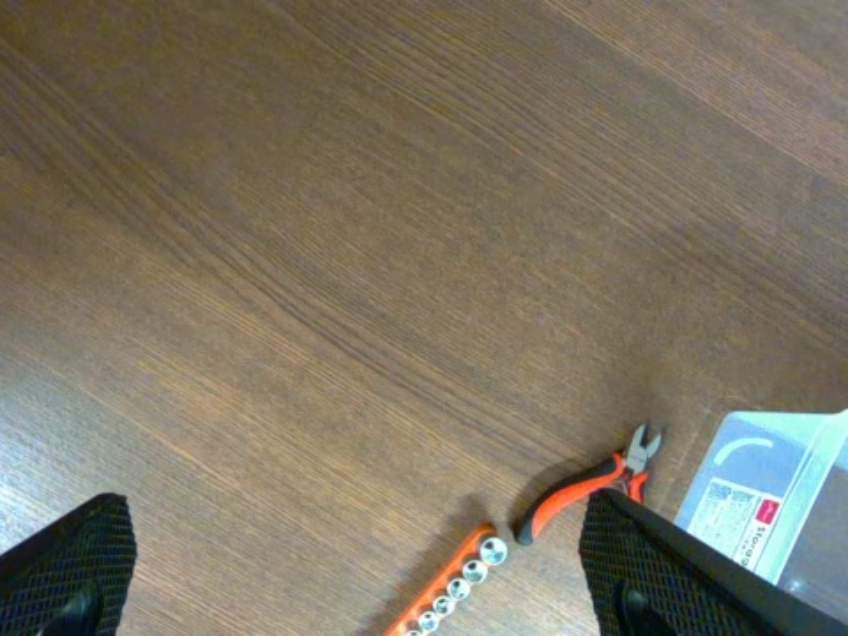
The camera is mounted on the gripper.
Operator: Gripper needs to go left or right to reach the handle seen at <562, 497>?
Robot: right
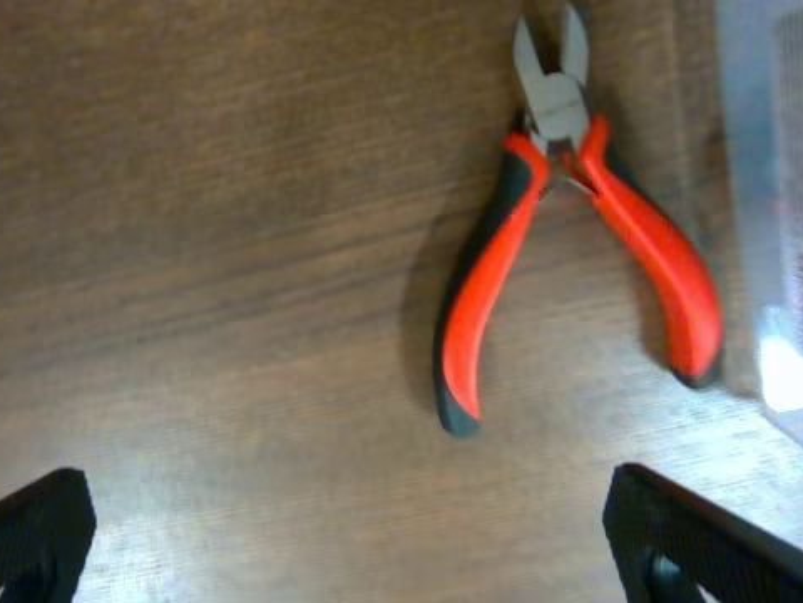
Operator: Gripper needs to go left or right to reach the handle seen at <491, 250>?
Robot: right
